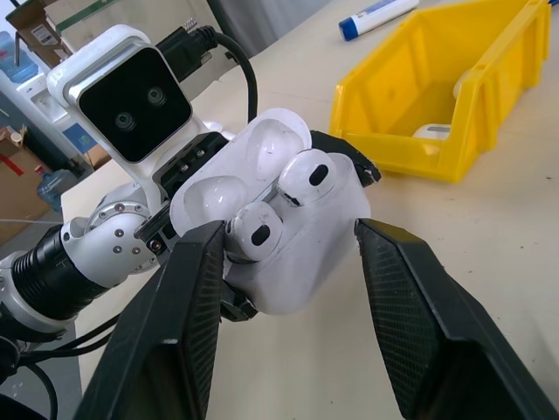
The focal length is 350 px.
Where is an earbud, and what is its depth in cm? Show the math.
Pixel: (307, 178)
Endpoints: (286, 199), (329, 156)
Span in the image = √((329 − 286)² + (199 − 156)²) = 61 px
True span ≈ 1.9 cm
Distance = focal length × true span / span in the image = 350 × 1.9 / 61 = 10.9 cm
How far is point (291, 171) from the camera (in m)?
0.11
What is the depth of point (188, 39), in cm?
16.9
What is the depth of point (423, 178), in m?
0.29
